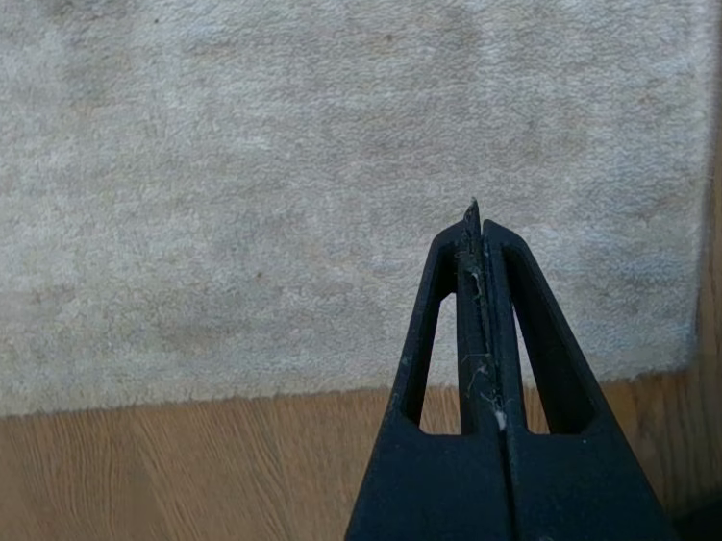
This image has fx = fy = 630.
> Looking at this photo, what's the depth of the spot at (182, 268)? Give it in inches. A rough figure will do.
20 in.
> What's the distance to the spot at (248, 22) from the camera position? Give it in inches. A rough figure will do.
17 in.
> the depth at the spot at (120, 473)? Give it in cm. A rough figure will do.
62 cm.
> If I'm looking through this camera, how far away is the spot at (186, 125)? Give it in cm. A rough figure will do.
47 cm.
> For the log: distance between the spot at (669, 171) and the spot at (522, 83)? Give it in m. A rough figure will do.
0.12 m.
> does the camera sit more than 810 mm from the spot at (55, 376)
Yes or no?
No.
